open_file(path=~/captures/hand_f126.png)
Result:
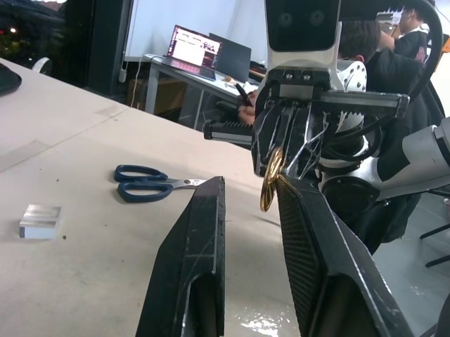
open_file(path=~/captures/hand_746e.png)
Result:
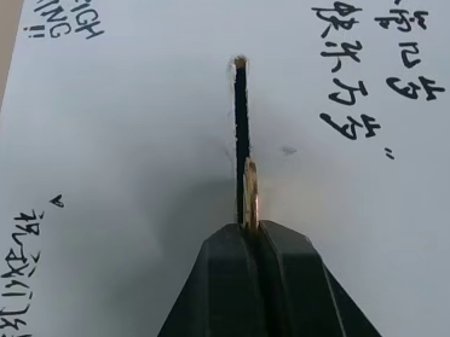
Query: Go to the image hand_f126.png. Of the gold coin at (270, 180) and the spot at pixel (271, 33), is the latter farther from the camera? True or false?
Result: true
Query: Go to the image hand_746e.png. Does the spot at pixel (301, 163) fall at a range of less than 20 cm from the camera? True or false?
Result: true
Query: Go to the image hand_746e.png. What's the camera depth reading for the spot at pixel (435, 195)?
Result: The spot at pixel (435, 195) has a depth from the camera of 11.3 cm.
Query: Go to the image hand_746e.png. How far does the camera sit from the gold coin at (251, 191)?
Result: The gold coin at (251, 191) lies at roughly 9.5 cm from the camera.
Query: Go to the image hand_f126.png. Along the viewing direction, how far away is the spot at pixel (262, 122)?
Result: From the lens, the spot at pixel (262, 122) is about 15.7 cm away.
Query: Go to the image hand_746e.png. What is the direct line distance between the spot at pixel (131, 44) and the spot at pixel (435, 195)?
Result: Going straight from the spot at pixel (131, 44) to the spot at pixel (435, 195) covers 8.4 cm.
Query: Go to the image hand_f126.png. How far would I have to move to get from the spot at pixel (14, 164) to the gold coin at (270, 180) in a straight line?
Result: The distance from the spot at pixel (14, 164) to the gold coin at (270, 180) is 35.8 cm.
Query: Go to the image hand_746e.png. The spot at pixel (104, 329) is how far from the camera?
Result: The estimated depth of the spot at pixel (104, 329) from the camera is 9.5 cm.
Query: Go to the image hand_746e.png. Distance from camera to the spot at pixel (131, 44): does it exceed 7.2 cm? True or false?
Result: true
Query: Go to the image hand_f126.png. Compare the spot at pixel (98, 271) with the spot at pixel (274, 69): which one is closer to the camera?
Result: Of the spot at pixel (98, 271) and the spot at pixel (274, 69), nearest the camera position is the spot at pixel (274, 69).
